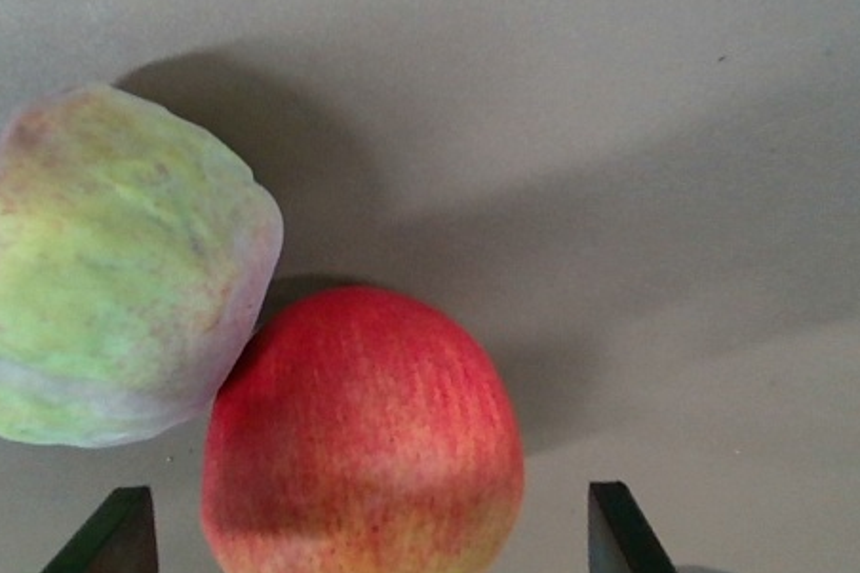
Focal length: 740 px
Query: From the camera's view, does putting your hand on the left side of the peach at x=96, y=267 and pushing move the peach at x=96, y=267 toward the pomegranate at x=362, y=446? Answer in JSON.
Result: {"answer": "yes"}
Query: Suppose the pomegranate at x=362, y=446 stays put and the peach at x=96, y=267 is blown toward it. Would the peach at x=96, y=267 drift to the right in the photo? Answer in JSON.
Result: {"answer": "yes"}
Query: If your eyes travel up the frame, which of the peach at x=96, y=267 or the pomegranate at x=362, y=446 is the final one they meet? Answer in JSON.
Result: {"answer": "the peach"}
